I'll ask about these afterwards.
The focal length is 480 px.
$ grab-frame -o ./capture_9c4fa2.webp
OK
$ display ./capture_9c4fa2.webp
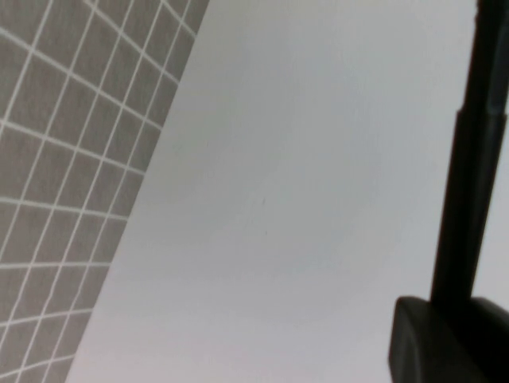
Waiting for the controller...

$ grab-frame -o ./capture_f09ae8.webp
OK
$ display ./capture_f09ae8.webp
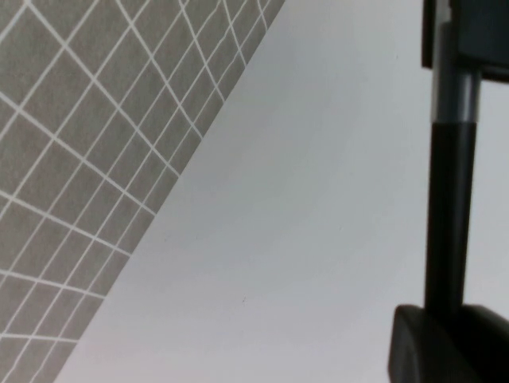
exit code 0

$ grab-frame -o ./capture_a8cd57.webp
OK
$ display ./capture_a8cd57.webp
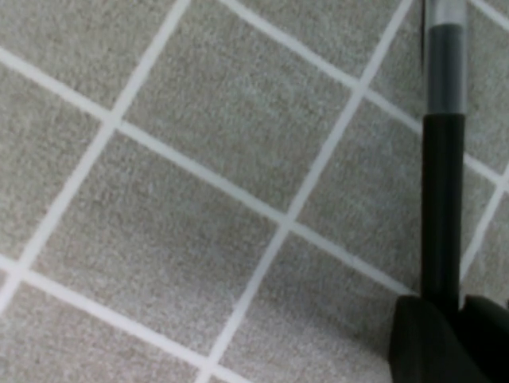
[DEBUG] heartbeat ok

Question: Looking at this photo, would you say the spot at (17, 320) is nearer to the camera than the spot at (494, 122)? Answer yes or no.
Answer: yes

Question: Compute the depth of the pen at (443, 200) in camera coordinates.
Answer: around 11.3 cm

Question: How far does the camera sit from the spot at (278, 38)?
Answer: around 11.7 cm

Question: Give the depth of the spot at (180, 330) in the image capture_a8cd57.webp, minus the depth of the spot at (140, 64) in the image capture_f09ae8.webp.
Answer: -29.3 cm

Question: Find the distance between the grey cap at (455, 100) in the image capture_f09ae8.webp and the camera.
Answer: around 8.9 cm

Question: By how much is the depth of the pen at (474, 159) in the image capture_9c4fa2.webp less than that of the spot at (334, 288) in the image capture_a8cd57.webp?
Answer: 4.2 cm

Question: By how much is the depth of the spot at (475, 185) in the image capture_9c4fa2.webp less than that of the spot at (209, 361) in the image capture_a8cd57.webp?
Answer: 3.4 cm

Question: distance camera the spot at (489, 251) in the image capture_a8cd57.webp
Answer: around 12.0 cm

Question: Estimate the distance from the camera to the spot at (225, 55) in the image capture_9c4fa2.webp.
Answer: around 60.2 cm

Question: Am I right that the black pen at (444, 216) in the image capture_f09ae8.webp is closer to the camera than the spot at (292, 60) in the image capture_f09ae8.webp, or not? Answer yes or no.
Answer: yes

